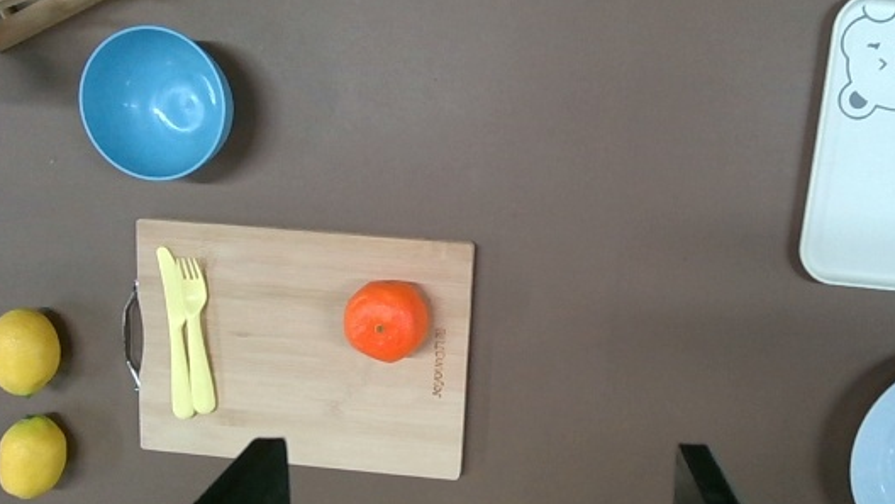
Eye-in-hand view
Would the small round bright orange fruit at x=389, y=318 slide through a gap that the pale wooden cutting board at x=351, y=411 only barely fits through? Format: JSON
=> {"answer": "yes"}
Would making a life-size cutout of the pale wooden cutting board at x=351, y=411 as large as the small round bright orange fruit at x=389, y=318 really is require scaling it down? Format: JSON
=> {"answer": "yes"}
